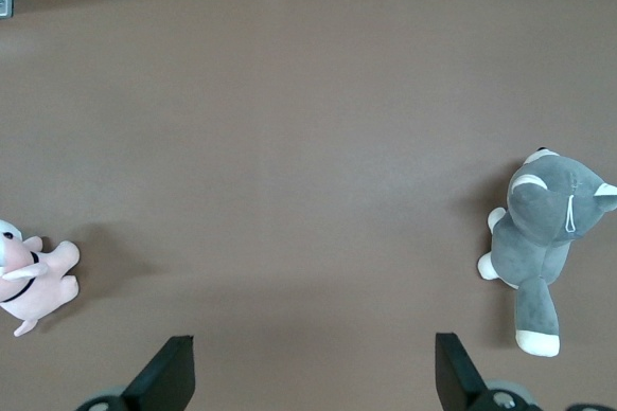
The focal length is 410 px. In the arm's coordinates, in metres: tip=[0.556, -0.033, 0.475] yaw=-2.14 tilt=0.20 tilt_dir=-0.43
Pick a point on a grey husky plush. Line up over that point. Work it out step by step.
Grey husky plush: pixel (557, 198)
Where the gripper would land: (341, 255)
Error right in the picture ≈ 0.265 m
Error up in the picture ≈ 0.075 m
Picture right, in the arm's axes = (cos(yaw), sin(yaw)) = (cos(-2.14), sin(-2.14)) = (-0.539, -0.842)
Picture up, in the arm's axes = (-sin(yaw), cos(yaw)) = (0.842, -0.539)
Move = error right · picture right + error up · picture up = 0.265 · (-0.539, -0.842) + 0.075 · (0.842, -0.539) = (-0.080, -0.264) m
Goal = tip + move = (0.556, -0.033) + (-0.080, -0.264) = (0.476, -0.297) m
Length of the move = √((-0.080)² + (-0.264)²) = 0.276 m
Lined up to begin with (within 0.02 m)? 0.276 ≥ 0.02, so no
